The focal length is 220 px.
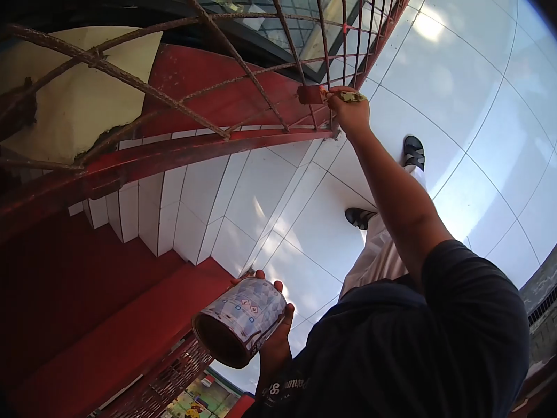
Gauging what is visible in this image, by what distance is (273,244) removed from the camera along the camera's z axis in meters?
1.596

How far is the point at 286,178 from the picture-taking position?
1170mm

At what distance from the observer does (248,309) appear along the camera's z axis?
269 millimetres

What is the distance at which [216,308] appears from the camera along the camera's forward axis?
0.253m

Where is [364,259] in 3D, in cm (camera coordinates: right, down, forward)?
(31.4, 18.3, 71.8)

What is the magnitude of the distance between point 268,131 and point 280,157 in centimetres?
63.3

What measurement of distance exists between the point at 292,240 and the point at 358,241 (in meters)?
0.474

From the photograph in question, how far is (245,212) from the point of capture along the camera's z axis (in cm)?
137.2

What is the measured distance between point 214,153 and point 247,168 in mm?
915

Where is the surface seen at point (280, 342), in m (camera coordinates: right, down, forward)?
(0.005, 0.251, 0.348)

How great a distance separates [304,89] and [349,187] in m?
0.793

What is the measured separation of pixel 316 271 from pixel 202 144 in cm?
135.0

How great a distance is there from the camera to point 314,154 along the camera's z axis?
1.216 metres

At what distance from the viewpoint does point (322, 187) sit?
126.6 cm

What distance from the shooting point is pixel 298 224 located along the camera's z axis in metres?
1.436

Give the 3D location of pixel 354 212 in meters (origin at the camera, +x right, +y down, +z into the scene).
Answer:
(0.443, 0.021, 1.203)

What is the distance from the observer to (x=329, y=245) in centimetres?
136.7

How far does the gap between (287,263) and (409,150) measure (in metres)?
1.158
